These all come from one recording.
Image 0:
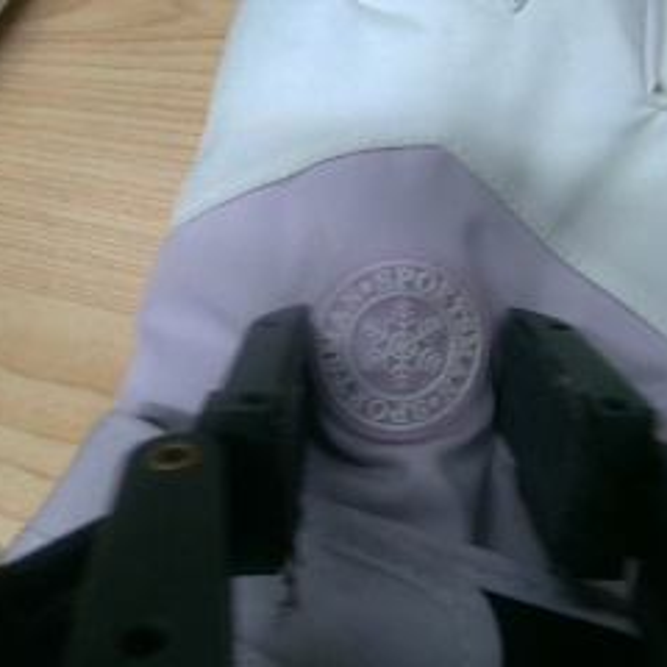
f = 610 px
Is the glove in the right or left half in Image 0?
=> right
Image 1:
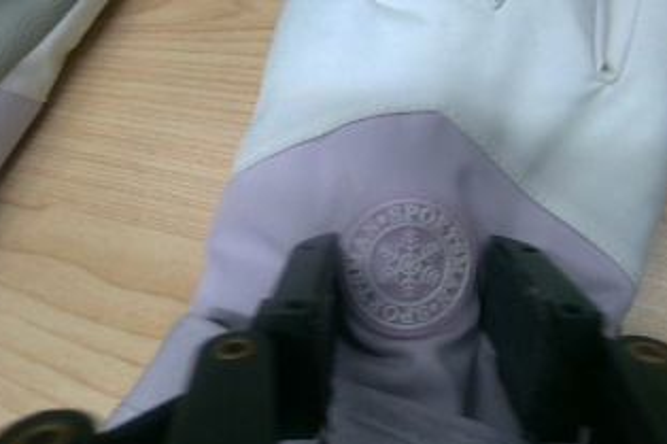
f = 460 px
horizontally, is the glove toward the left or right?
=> right
